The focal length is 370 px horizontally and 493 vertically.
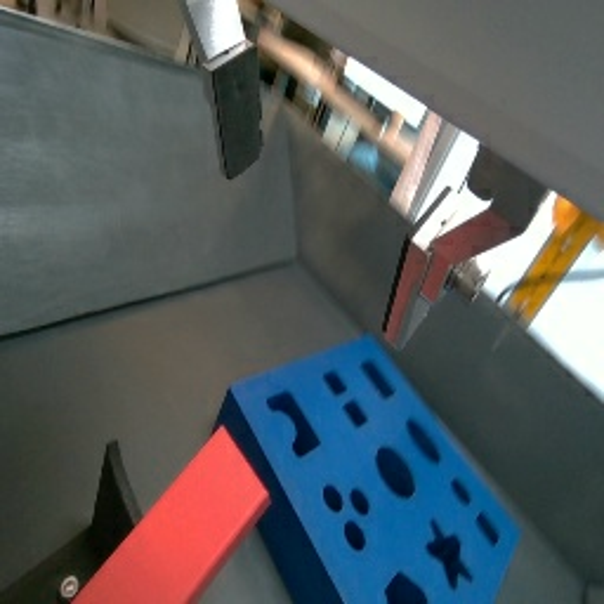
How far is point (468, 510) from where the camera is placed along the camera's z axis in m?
0.362

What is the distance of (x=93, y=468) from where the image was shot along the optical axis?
0.279 m

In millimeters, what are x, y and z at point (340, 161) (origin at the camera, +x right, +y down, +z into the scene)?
(74, -170, 594)

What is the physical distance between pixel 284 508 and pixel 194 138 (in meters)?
0.363

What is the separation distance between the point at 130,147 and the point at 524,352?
1.710 feet

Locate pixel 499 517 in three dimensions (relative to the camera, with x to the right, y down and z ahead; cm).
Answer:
(21.1, 16.8, 37.7)

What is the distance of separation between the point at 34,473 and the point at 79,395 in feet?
0.196

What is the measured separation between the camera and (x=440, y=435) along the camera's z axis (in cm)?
42.0

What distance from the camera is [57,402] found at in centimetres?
29.7

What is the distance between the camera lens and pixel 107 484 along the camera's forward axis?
222 mm

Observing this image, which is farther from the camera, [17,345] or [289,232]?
[289,232]

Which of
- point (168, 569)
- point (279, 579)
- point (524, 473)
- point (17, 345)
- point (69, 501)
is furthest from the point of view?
point (524, 473)

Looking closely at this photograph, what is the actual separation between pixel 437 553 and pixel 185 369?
0.275 meters

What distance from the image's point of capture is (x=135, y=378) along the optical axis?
34.4cm

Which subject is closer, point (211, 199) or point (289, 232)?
point (211, 199)

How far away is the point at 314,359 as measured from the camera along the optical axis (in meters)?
0.399

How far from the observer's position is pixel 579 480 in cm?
45.1

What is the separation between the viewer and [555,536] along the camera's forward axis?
46.1 centimetres

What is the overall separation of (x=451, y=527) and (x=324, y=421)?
0.138 metres

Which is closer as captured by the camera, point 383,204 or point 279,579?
point 279,579

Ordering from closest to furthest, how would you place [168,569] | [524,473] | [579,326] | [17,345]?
[168,569] < [17,345] < [524,473] < [579,326]

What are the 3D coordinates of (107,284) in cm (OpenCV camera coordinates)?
(-19.1, -1.3, 37.3)

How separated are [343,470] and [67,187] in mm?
326
